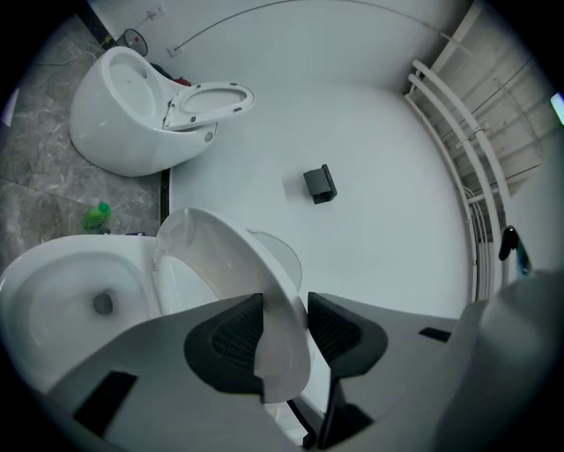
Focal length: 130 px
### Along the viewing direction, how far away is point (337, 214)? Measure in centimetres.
73.6 centimetres.

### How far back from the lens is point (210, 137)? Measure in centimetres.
53.4 centimetres.

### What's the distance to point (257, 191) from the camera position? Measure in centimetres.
74.7 centimetres.

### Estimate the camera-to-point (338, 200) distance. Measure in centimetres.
74.7 centimetres.

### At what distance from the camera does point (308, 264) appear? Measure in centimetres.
69.1 centimetres.

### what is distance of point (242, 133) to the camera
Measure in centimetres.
80.4 centimetres.

